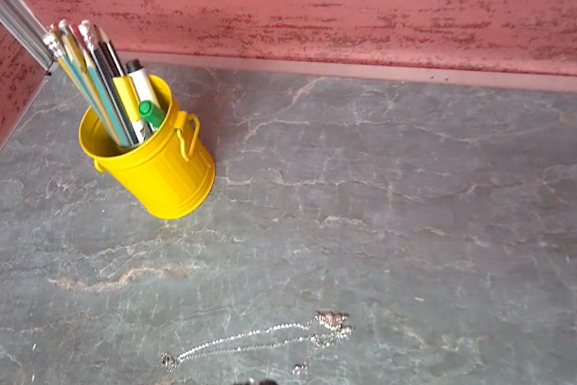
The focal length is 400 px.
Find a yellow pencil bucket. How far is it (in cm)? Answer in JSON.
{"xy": [167, 171], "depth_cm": 37.8}
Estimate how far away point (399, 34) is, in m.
0.425
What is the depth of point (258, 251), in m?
0.390
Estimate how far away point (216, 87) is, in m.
0.514
